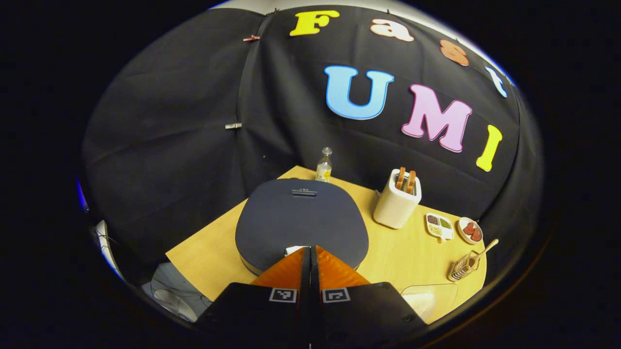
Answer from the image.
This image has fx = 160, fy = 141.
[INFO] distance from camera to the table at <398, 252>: 39.2 centimetres.
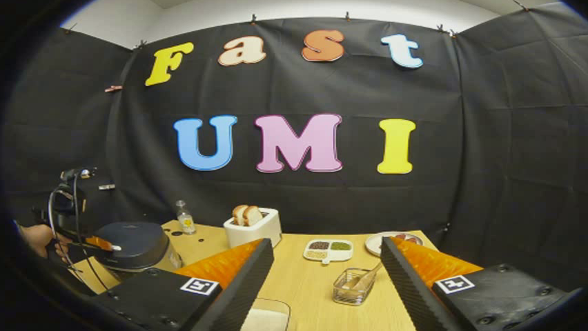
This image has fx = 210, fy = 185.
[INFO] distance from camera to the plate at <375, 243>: 64.1 centimetres.
